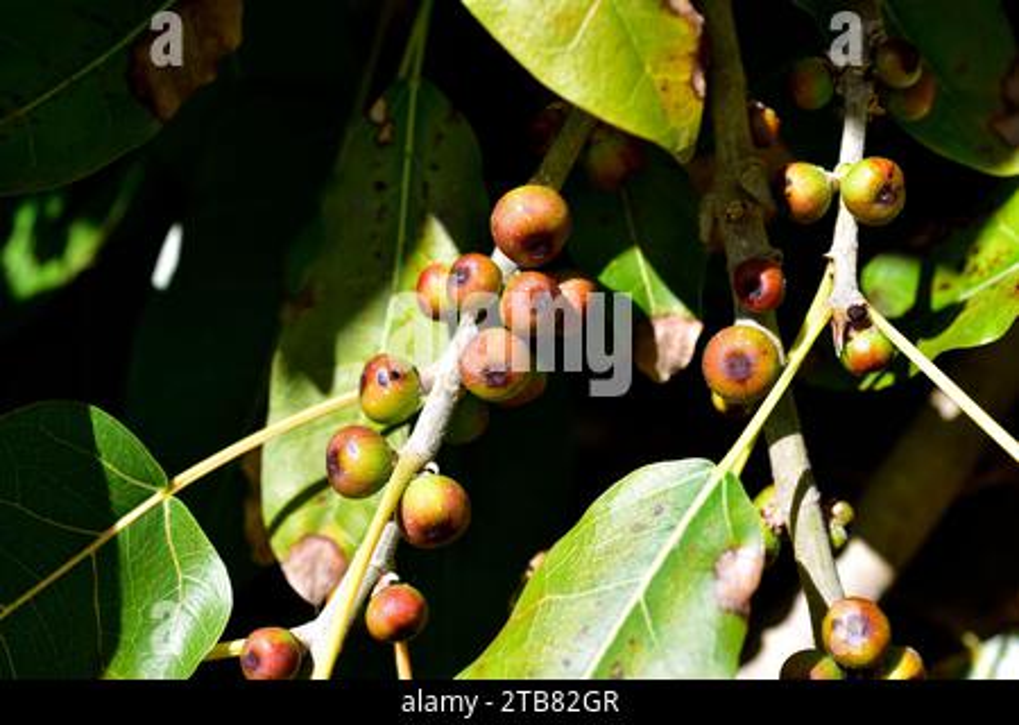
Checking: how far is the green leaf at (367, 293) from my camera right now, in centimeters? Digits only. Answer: 32.2
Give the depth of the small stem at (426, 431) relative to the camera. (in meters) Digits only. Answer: 0.289
